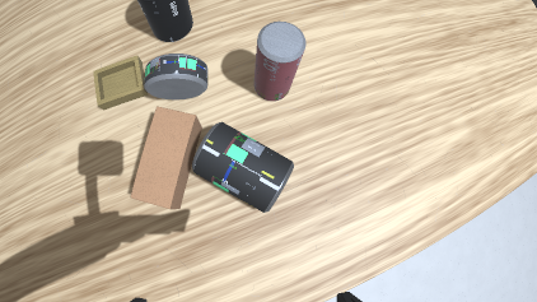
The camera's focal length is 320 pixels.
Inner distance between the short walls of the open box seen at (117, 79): 6.1 cm
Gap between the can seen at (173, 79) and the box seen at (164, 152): 2.7 cm
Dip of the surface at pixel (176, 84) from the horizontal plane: 89°
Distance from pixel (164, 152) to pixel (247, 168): 10.3 cm
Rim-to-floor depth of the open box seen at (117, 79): 1.7 cm
